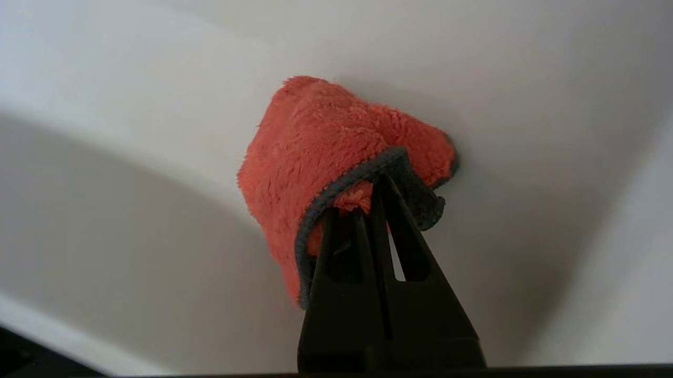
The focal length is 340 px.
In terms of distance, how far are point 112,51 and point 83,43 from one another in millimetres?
27

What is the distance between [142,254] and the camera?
0.643 feet

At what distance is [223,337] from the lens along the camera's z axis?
0.555 feet

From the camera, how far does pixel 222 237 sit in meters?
0.22

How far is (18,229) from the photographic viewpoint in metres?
0.19

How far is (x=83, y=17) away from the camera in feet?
0.83

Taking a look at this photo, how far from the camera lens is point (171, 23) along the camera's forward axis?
23.5cm

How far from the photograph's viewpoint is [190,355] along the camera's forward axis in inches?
6.18

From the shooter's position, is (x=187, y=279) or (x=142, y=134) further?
(x=142, y=134)

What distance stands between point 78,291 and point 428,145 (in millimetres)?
187

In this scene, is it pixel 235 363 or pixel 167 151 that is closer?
pixel 235 363

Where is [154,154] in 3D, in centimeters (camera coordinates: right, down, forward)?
(-13.7, -2.7, 25.3)

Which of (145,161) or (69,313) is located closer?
(69,313)

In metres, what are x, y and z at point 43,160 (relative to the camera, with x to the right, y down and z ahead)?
(-0.210, -0.021, 0.241)

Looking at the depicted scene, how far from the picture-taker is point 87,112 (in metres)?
0.26

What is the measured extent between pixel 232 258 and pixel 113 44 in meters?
0.18

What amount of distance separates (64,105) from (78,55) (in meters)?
0.04
